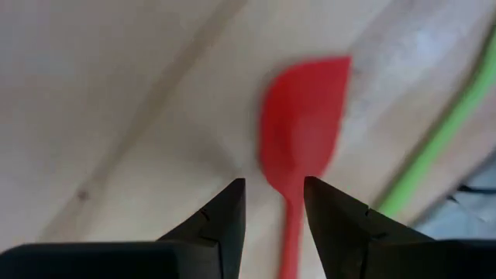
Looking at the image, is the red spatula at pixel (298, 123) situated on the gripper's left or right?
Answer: Right.
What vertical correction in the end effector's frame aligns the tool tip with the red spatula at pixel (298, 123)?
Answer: 1.0 in up.
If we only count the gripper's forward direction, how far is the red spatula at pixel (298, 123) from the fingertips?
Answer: ~0.5 in.
